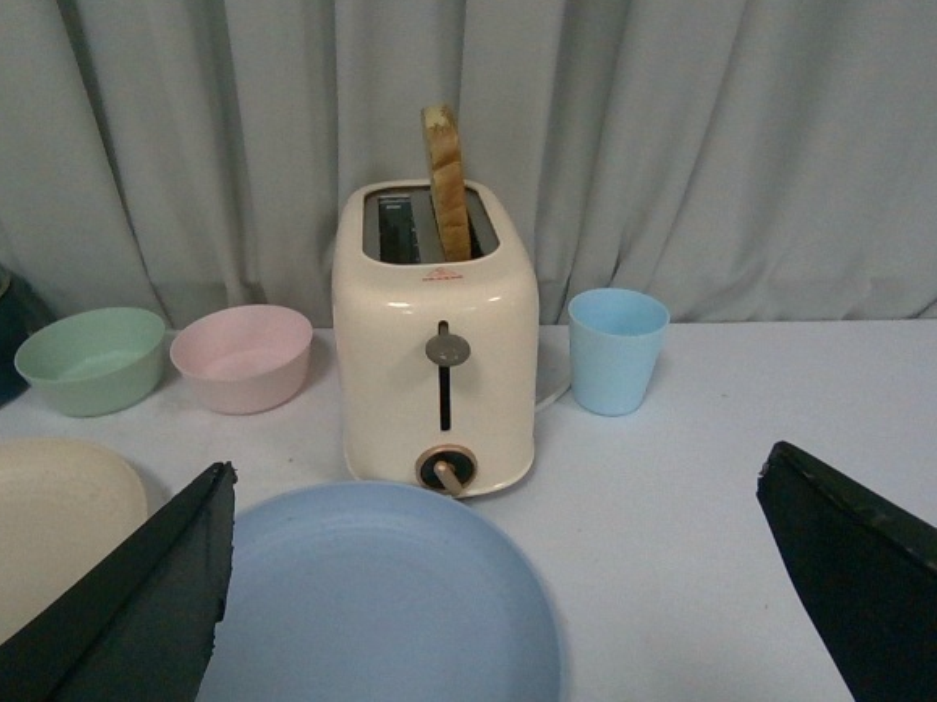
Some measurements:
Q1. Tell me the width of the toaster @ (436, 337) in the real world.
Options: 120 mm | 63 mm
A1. 120 mm

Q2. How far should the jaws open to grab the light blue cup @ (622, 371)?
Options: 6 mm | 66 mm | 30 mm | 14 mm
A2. 66 mm

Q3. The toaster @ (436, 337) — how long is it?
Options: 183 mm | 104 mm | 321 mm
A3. 183 mm

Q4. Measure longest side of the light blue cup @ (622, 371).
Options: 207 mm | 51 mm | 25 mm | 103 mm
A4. 103 mm

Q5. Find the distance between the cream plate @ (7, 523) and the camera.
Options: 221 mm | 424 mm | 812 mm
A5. 424 mm

